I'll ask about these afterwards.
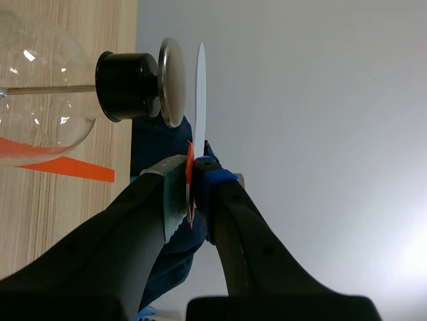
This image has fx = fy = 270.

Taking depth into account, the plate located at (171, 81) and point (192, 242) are 44.8 cm apart.
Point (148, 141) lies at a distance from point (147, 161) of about 3.9 cm.
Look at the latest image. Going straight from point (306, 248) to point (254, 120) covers 83.3 cm.
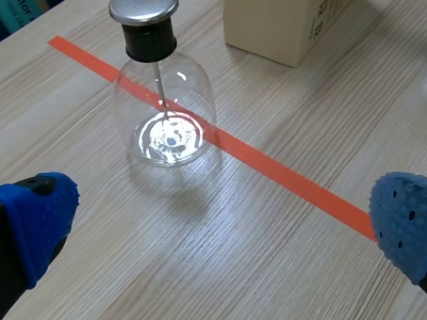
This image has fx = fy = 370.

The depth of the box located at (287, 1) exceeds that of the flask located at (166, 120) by 5.6 cm.
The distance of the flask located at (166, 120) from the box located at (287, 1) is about 17.6 cm.
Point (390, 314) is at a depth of 27.5 cm.
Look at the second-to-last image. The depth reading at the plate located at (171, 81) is 13.7 cm.
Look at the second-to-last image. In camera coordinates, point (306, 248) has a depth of 142.5 cm.
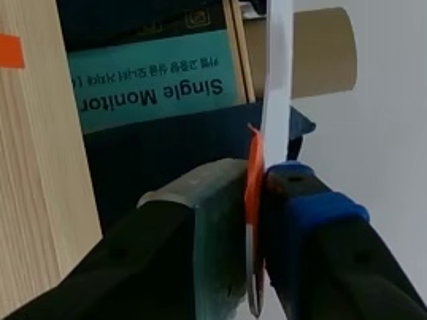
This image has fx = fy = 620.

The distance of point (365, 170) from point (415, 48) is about 37.3 cm.
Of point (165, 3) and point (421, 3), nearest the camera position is point (165, 3).
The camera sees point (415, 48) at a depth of 112.0 cm.
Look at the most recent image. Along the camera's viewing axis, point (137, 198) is 52.1 cm out.
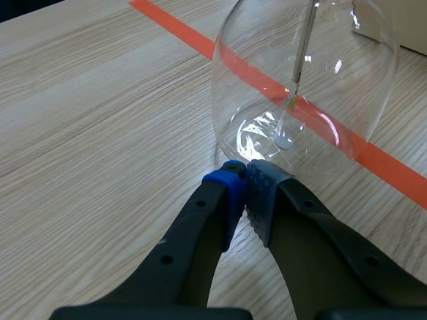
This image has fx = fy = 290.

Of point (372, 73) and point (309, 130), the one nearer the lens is point (309, 130).
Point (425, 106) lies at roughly 20.2 cm from the camera.
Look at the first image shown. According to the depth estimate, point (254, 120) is 100.5 cm from the camera.
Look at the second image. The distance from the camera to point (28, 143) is 39.4 cm.
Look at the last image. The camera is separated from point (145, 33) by 28.6 cm.
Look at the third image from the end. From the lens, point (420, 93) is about 39.5 cm away.
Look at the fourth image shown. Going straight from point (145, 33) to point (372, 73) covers 21.1 cm.
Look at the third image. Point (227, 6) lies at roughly 52.6 cm from the camera.
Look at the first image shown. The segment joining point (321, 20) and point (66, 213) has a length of 90.8 cm.
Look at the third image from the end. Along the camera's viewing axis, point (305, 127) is 38.1 cm out.
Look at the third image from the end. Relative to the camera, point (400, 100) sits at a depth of 39.1 cm.
